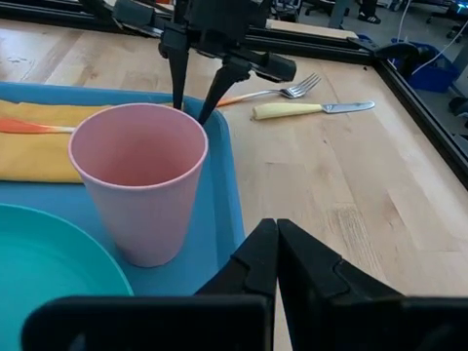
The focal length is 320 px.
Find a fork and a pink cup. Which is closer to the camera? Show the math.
Fork: pixel (296, 91), depth ≈ 49.7 cm
Pink cup: pixel (138, 142), depth ≈ 23.7 cm
Compare the depths: 23.7 < 49.7
Closer: pink cup
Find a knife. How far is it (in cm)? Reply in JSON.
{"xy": [266, 111], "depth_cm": 43.2}
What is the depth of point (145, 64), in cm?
49.4
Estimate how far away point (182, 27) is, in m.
0.30
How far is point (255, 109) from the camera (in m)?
0.43
